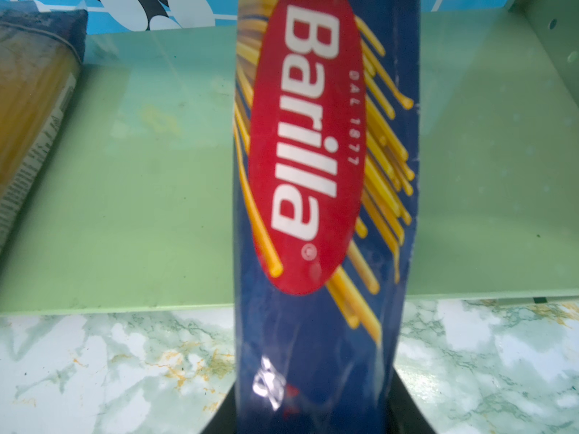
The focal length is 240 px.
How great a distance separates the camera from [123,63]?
0.601 ft

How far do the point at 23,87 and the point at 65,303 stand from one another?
0.115 meters

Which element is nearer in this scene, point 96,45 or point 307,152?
point 307,152

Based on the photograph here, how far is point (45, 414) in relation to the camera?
8.68 inches

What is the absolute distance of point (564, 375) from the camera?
0.187 m

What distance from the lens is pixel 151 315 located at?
0.788 feet

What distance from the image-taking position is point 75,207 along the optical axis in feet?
0.467

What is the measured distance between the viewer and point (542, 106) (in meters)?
0.141

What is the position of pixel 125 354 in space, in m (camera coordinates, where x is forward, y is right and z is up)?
(0.230, -0.145, -0.115)

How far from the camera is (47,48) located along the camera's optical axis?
0.156 meters

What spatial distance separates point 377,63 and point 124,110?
0.169 m

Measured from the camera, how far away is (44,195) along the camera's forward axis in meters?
0.147

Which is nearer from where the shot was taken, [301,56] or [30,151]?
[301,56]

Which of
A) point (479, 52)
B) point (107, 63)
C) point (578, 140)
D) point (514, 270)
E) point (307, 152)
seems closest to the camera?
point (307, 152)

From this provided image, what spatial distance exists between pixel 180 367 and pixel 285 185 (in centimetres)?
22.6

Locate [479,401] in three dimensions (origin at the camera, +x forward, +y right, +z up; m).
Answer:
(0.188, 0.154, -0.140)
